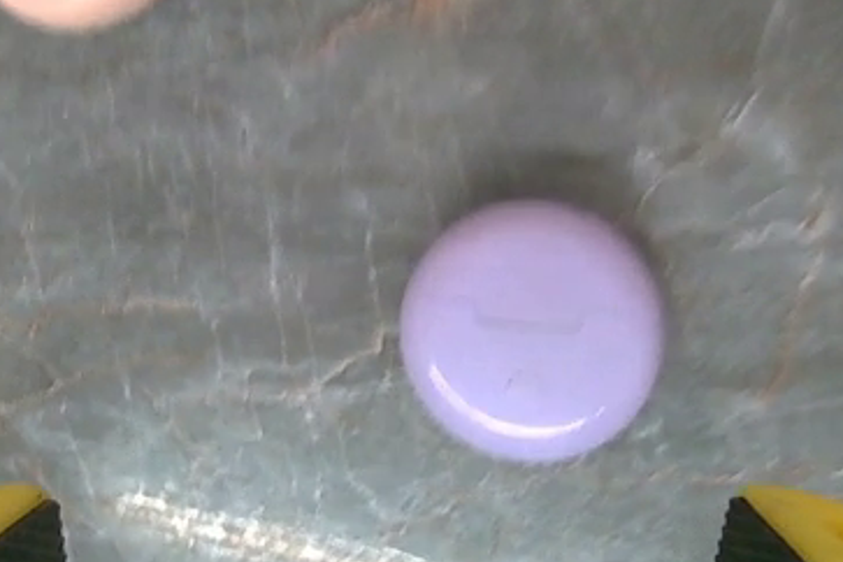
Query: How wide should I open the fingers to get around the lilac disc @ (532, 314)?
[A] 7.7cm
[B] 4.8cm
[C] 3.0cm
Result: [B] 4.8cm
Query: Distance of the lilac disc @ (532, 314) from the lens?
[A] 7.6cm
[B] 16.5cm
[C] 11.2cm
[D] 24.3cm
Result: [B] 16.5cm
